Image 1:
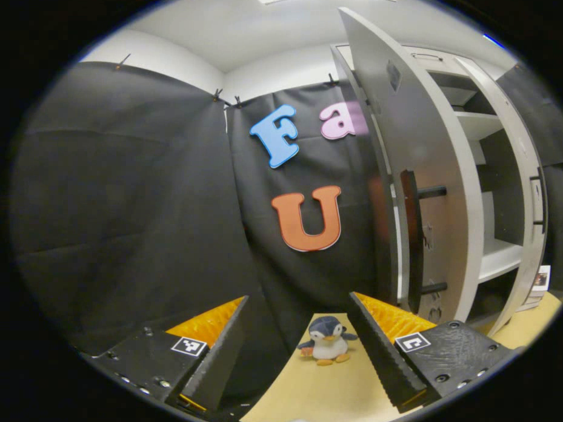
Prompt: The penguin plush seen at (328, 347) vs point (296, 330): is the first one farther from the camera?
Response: nope

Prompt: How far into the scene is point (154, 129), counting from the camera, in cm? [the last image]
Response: 56.9 centimeters

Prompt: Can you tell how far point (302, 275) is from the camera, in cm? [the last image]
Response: 95.0 centimeters

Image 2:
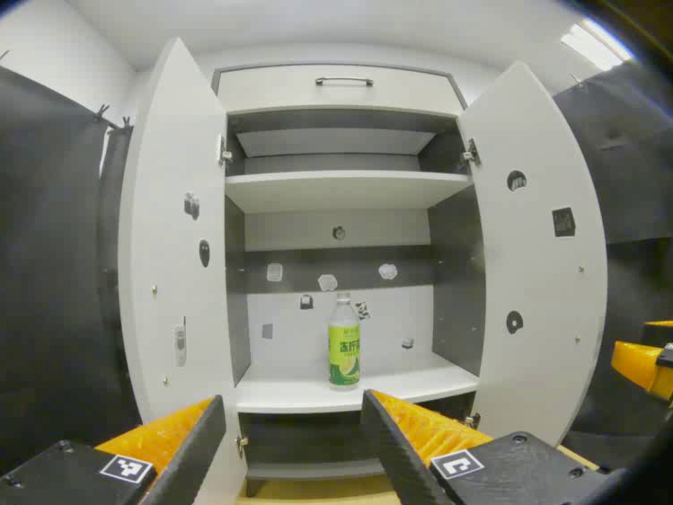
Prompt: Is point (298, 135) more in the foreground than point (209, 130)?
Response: nope

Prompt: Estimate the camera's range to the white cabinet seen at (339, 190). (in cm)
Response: 57.6 centimeters

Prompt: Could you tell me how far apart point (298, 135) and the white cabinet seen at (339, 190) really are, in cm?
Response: 18.4 centimeters

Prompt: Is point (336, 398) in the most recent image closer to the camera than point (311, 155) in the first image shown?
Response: yep

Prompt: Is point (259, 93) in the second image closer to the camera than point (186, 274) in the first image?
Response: yep

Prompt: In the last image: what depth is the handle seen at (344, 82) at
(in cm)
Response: 48.8 centimeters

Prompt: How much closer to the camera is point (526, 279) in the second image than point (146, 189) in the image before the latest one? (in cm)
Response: 18.4 centimeters

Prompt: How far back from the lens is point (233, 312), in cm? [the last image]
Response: 52.9 centimeters

